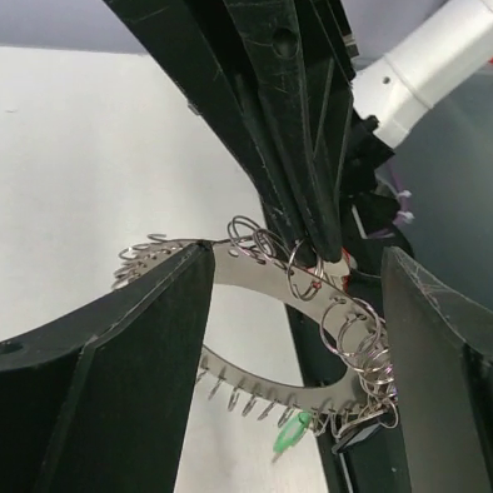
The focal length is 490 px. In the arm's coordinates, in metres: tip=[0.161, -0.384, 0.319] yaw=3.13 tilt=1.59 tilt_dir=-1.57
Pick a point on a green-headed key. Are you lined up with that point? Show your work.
Green-headed key: pixel (289, 436)
Where the gripper would land if lowered straight down: (196, 466)
Gap right in the image ≈ 0.071 m
Gap up in the image ≈ 0.028 m
Image right, in the arm's axes = (cos(yaw), sin(yaw)) = (cos(3.13), sin(3.13)) = (-1.000, 0.012)
Image up, in the arm's axes = (-sin(yaw), cos(yaw)) = (-0.012, -1.000)
Move = gap right × image right + gap up × image up = 0.071 × (-1.000, 0.012) + 0.028 × (-0.012, -1.000) = (-0.071, -0.027) m
Target = tip + move = (0.161, -0.384) + (-0.071, -0.027) = (0.090, -0.411) m
Distance to move = √((-0.071)² + (-0.027)²) = 0.076 m
Lined up (within 0.02 m)? 0.076 ≥ 0.02, so no
